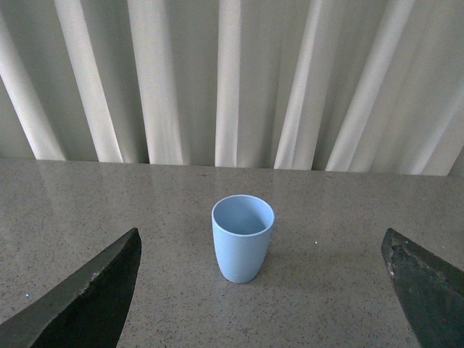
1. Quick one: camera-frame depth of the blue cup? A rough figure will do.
It's about 0.41 meters away.
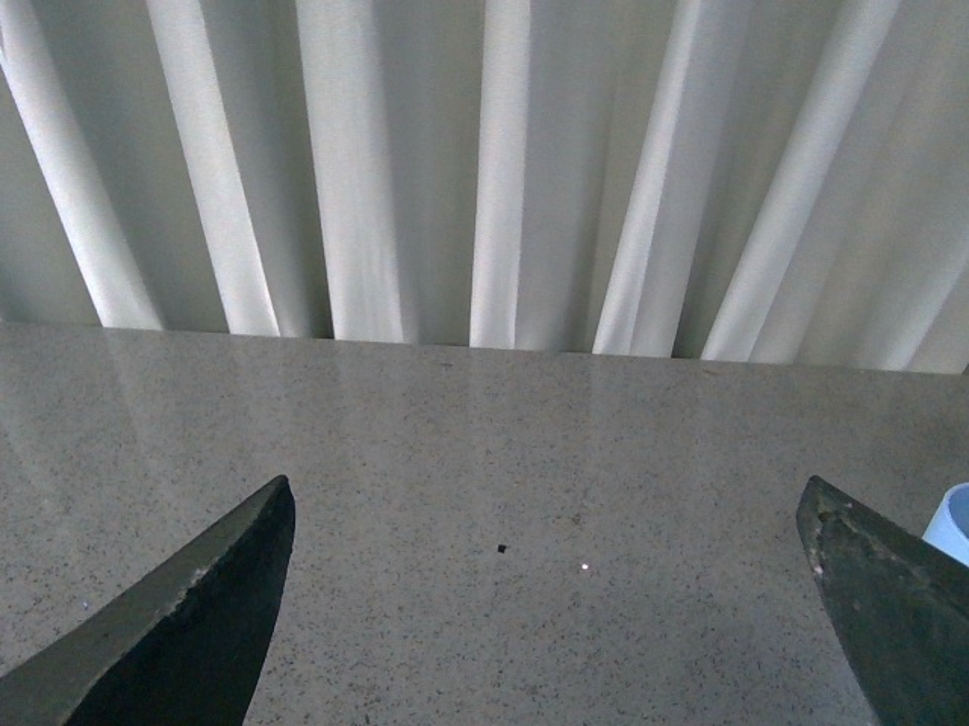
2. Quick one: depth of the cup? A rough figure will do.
It's about 0.32 meters away.
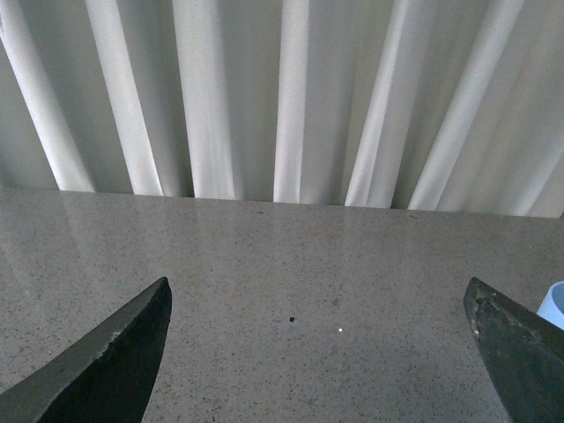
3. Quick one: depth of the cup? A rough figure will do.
It's about 0.32 meters away.
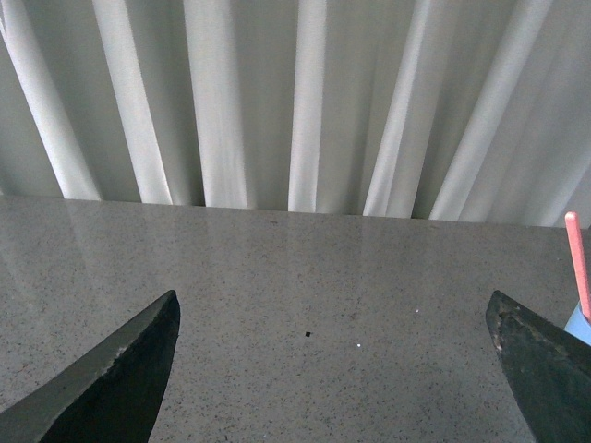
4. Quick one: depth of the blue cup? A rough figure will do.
It's about 0.32 meters away.
